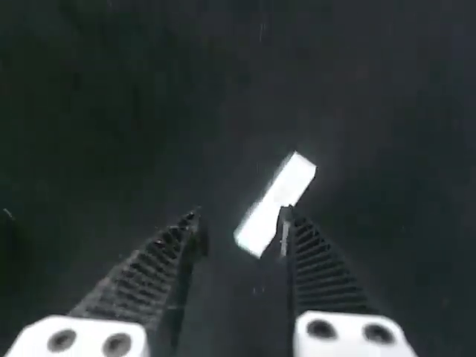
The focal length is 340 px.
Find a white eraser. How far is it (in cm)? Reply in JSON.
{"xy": [277, 195], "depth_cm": 20.1}
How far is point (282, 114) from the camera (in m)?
0.202
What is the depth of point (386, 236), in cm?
20.6
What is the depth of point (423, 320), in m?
0.207
